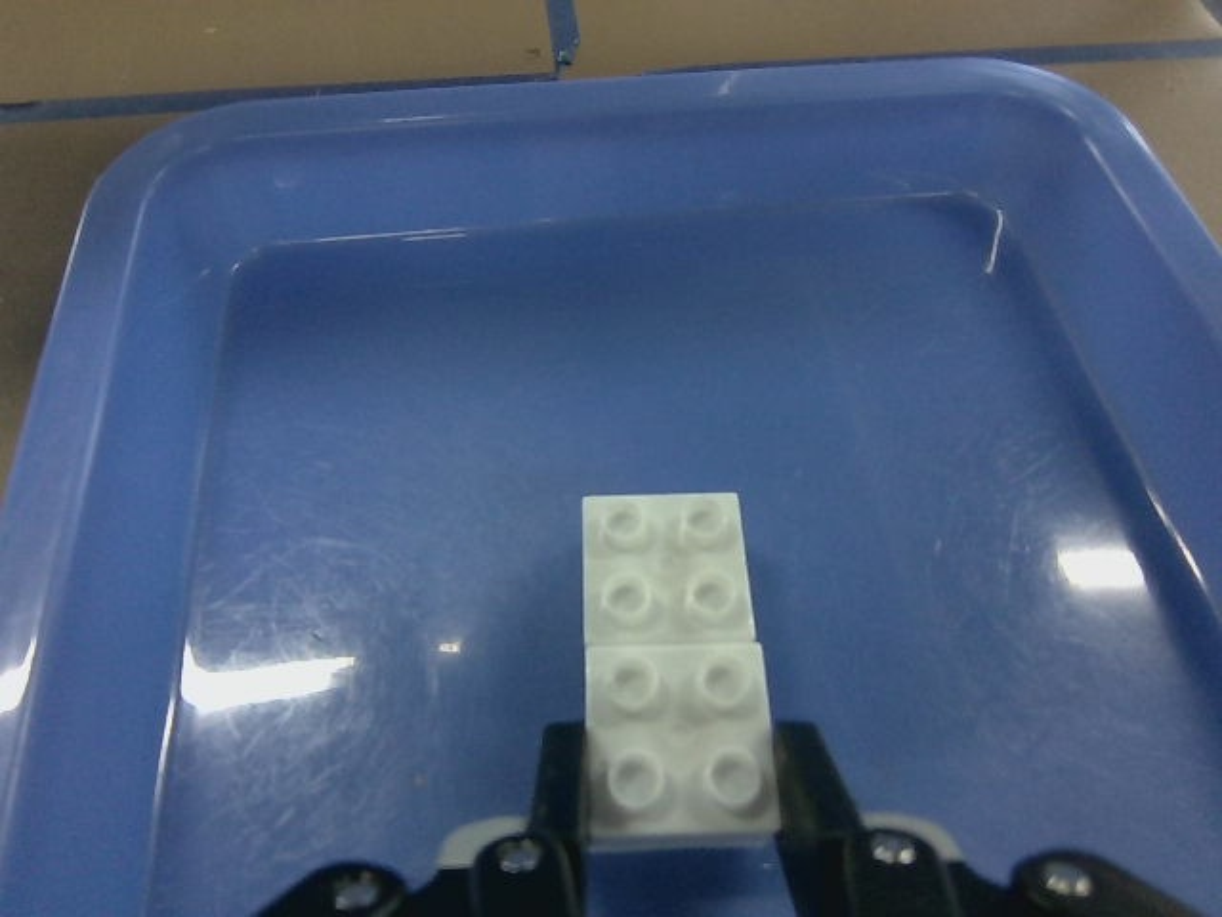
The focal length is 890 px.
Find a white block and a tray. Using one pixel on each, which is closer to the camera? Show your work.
White block: at (663, 558), depth: about 17.3 cm
Tray: at (902, 304), depth: about 23.9 cm
Compare the depths: 17.3 < 23.9
Closer to the camera: white block
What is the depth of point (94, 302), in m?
0.196
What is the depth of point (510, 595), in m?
0.192
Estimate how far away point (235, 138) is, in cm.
22.7
